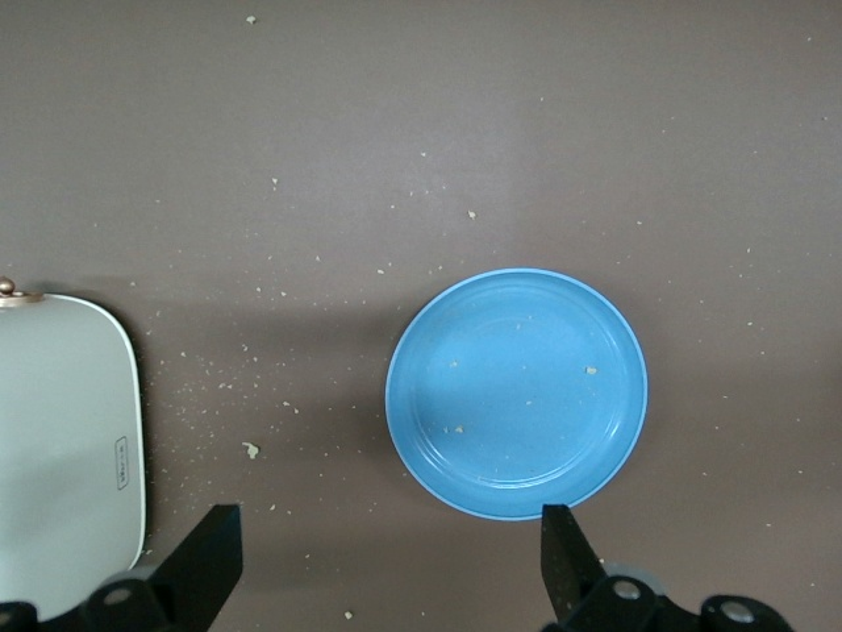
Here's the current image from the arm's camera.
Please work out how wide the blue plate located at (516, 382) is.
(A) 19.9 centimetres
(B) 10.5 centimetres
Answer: (A) 19.9 centimetres
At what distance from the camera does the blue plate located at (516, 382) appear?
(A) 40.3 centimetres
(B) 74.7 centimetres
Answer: (A) 40.3 centimetres
